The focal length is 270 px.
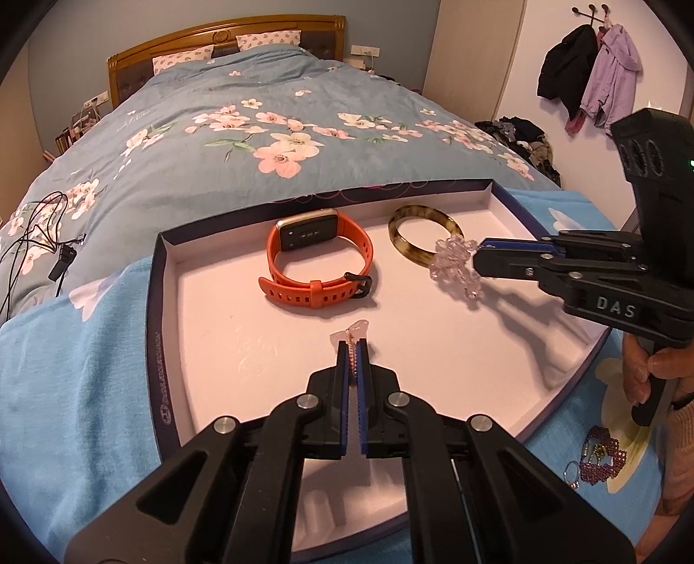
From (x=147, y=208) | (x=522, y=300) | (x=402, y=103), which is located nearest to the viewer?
(x=522, y=300)

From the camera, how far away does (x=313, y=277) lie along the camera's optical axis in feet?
0.547

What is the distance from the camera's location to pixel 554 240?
0.137 metres

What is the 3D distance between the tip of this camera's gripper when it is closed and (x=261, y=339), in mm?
49

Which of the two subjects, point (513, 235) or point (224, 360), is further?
point (513, 235)

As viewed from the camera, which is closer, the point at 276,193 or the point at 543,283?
the point at 543,283

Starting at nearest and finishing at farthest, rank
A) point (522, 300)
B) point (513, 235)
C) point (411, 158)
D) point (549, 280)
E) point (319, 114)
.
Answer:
point (549, 280) → point (522, 300) → point (513, 235) → point (411, 158) → point (319, 114)

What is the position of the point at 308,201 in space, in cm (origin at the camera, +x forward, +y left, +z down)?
(17.3, 2.8, -5.3)

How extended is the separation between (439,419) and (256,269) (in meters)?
0.139

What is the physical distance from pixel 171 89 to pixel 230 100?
76.1cm

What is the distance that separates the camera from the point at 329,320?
14.9 cm

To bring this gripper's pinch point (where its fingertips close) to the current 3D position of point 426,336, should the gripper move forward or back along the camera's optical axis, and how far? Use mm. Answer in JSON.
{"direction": "forward", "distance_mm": 19}

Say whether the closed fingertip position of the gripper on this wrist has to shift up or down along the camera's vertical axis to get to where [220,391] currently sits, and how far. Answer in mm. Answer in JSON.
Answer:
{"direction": "down", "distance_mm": 22}

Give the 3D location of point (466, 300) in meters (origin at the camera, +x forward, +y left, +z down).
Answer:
(0.169, -0.079, 0.014)

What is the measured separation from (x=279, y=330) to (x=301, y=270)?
0.145 feet

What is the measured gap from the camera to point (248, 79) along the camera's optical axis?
0.939m

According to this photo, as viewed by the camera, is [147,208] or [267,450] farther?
[147,208]

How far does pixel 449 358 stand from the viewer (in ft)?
0.467

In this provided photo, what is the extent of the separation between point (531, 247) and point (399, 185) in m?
0.109

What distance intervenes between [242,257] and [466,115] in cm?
222.8

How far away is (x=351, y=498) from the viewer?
0.092m

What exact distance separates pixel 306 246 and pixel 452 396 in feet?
0.436

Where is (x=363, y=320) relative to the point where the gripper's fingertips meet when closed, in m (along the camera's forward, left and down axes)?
(0.021, -0.008, -0.012)

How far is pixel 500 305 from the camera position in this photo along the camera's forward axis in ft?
0.559

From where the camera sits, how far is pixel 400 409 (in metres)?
0.073

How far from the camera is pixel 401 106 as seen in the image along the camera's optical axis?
77.8cm

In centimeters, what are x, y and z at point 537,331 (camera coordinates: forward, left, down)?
(15.9, -13.8, 3.8)
